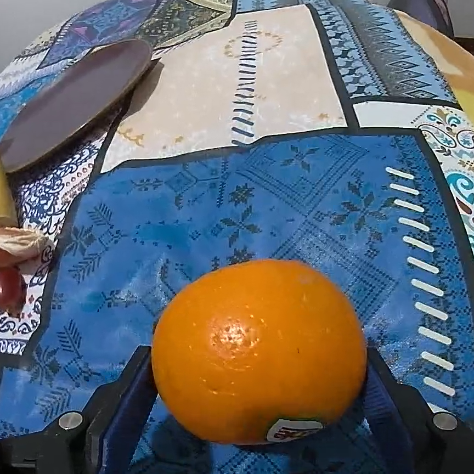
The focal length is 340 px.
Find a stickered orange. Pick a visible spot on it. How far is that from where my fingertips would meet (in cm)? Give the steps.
Where the fingertips would meet: pixel (256, 364), depth ≈ 12.9 cm
Stickered orange: pixel (260, 349), depth ≈ 8.3 cm
Forward = object depth - fingertip depth = 8.3 - 12.9 = -4.6 cm
Right of the fingertips ≈ 0.1 cm
Down from the fingertips ≈ -1.7 cm
Distance = √(forward² + right² + down²) = √((-4.6)² + 0.1² + (-1.7)²) = 4.9 cm
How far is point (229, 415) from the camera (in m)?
0.08
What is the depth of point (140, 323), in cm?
14.4
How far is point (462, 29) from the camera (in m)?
1.09
